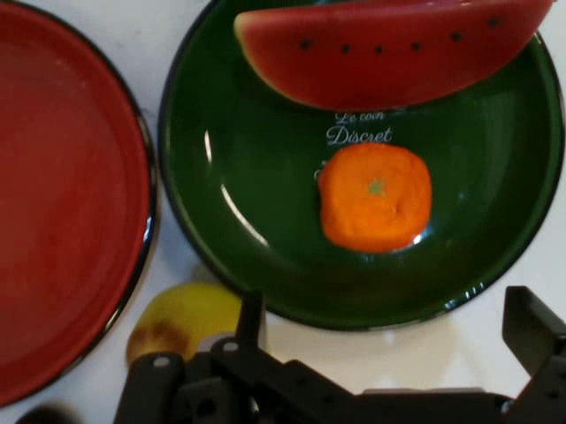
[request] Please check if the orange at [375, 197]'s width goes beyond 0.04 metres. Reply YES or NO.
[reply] YES
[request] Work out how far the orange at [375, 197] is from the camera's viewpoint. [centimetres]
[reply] The camera is 27.5 centimetres from the orange at [375, 197].
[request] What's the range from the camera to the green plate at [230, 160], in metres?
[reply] Its depth is about 0.332 metres.
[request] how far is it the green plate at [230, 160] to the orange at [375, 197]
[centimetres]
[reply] Somewhere around 10.2 centimetres.
